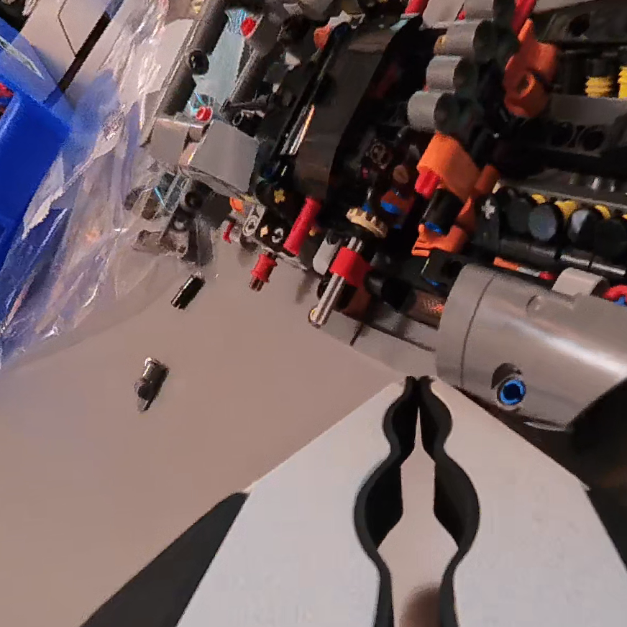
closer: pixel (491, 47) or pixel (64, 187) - pixel (491, 47)
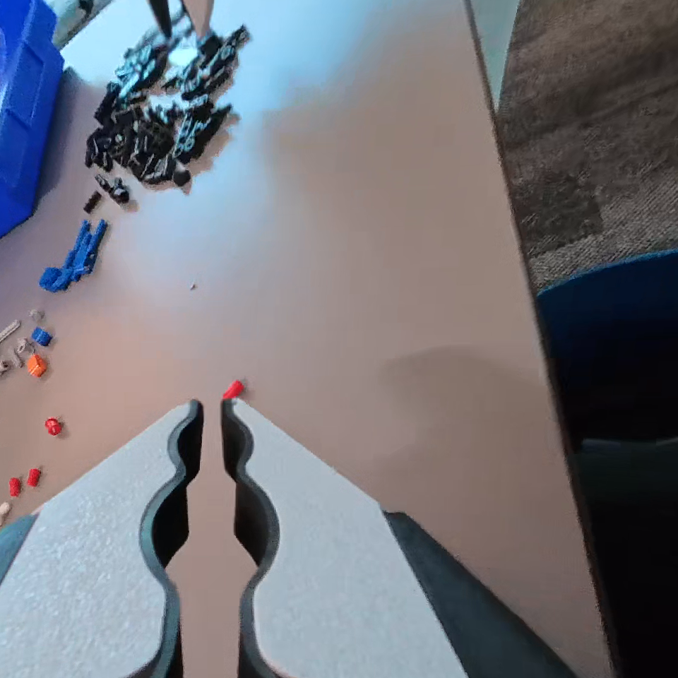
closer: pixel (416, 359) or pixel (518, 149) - pixel (416, 359)
